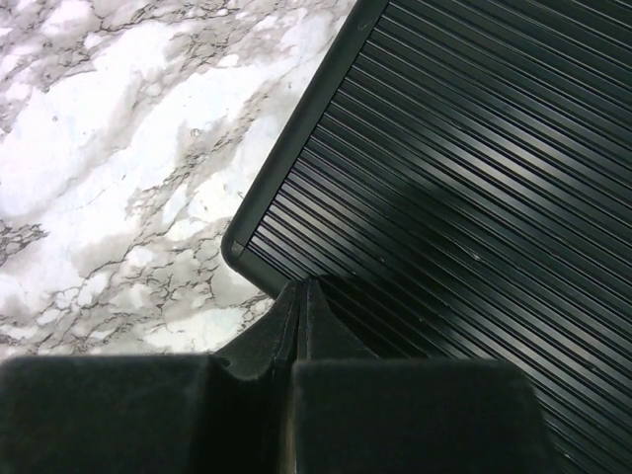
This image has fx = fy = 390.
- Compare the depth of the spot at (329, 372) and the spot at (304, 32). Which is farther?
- the spot at (304, 32)
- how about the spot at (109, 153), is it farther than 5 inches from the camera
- yes
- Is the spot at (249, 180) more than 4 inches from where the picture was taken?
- yes
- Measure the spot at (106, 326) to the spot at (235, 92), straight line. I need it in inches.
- about 7.1 inches
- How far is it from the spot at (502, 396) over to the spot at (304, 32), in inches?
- about 8.8 inches
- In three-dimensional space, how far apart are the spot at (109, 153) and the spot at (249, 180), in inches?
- about 4.2 inches
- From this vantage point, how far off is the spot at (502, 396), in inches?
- about 1.3 inches
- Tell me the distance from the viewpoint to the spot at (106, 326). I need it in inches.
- about 10.5 inches
